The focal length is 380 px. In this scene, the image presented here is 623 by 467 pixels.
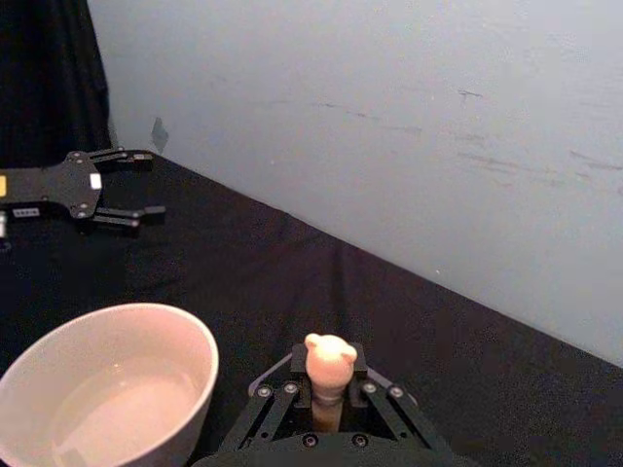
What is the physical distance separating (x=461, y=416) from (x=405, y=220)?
0.24m

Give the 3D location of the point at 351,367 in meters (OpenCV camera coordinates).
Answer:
(0.015, 0.048, 0.138)

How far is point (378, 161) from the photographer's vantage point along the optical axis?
475mm

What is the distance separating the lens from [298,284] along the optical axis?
45.0cm

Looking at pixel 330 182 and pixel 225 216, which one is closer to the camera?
pixel 330 182

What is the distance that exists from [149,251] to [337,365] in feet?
1.38

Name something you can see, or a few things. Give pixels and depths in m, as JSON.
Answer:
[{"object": "knob", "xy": [327, 359], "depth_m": 0.135}]

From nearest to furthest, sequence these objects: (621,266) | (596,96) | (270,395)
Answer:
(270,395) → (596,96) → (621,266)

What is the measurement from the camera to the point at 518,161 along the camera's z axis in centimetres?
37.1

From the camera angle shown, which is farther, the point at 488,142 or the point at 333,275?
the point at 333,275

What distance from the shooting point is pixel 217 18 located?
56.9 cm

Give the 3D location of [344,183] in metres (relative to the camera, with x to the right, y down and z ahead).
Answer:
(0.047, -0.068, 0.522)

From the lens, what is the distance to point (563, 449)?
0.29m

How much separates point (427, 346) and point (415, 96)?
0.26 metres

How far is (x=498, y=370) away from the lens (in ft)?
1.16

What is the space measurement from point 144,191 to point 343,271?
38.8cm

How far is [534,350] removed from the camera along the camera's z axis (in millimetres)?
378

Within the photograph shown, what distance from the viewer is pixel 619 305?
0.36 m
